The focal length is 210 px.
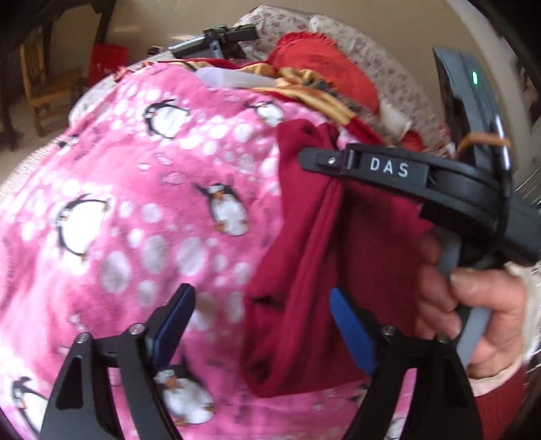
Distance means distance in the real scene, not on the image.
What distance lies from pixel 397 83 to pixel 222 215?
0.962 metres

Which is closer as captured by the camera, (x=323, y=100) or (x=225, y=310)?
(x=225, y=310)

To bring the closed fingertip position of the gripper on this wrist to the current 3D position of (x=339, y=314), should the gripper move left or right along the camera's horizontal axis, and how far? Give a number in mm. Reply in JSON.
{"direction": "right", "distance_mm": 41}

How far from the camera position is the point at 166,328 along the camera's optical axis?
0.235 feet

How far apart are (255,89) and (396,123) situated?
70.4 cm

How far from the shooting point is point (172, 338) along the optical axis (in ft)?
0.246

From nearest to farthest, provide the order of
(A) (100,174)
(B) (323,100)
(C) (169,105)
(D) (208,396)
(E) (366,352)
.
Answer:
(E) (366,352)
(D) (208,396)
(A) (100,174)
(C) (169,105)
(B) (323,100)

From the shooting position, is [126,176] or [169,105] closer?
[126,176]

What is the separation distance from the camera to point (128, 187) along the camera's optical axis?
0.393 feet

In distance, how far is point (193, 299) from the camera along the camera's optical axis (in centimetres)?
10.5

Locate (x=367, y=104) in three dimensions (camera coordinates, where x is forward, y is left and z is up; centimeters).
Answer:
(49.5, -33.1, 39.7)

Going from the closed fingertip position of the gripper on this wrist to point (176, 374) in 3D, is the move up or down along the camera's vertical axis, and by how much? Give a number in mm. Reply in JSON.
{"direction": "down", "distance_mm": 51}

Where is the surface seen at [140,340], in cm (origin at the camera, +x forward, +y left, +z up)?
(6.1, 4.6, -4.2)

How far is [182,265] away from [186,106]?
0.170 meters

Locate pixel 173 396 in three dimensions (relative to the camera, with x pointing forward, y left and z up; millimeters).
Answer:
(88, 53, -100)

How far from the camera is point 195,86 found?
18.3 centimetres

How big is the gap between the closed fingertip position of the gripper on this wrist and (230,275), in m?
0.023

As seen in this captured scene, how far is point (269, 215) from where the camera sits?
18.2cm

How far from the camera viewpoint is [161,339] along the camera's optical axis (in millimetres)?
66

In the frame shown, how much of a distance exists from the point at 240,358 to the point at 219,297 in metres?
0.046

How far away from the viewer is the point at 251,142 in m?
0.193

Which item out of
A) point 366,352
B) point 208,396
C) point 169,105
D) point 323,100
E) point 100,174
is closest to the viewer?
point 366,352

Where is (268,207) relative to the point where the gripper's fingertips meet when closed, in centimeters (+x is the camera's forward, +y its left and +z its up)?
(5.4, -0.7, 5.6)

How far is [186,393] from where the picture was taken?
9.3 centimetres

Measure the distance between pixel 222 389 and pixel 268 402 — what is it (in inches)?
1.59

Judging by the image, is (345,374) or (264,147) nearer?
(345,374)

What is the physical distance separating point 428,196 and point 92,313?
6.74 inches
